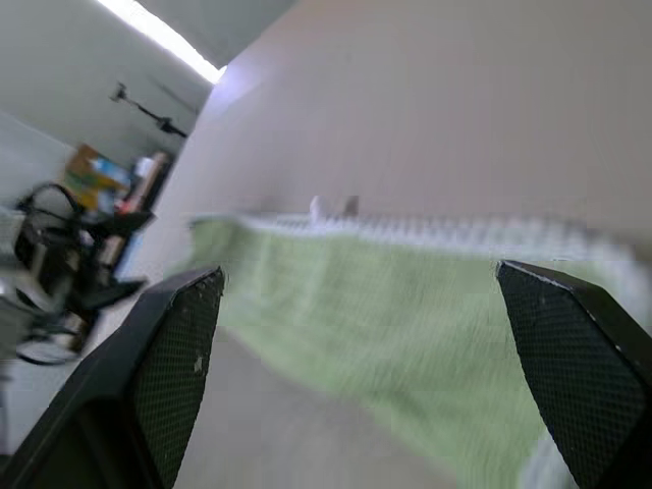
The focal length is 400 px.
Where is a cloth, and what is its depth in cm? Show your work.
Position in the image: (381, 315)
Edge pixels: (409, 445), (414, 222)
Size in the image = √((414 − 409)² + (445 − 222)²) = 223 px
Actual size ≈ 11.7 cm
Depth = focal length × actual size ÷ size in the image = 400 × 11.7 ÷ 223 = 21.0 cm
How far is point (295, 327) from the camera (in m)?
0.281
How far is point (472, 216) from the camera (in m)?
0.205
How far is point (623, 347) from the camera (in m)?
0.060
